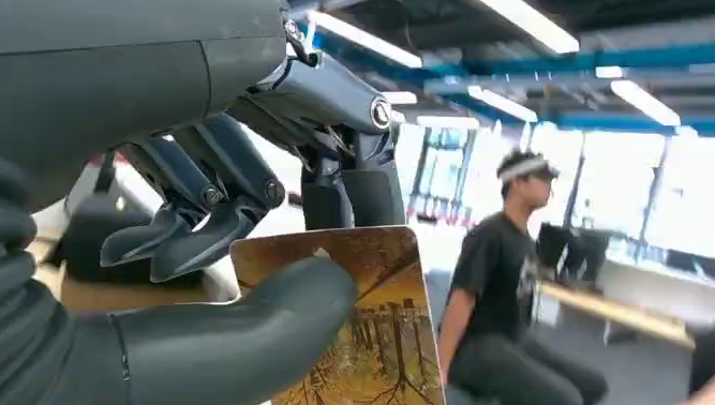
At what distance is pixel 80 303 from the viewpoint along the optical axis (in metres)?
0.618

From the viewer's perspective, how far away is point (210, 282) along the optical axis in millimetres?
730

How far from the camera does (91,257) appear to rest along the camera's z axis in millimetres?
651

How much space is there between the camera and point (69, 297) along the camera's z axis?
0.622 metres

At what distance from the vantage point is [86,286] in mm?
641

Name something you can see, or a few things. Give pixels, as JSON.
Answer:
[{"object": "card", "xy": [363, 362]}]
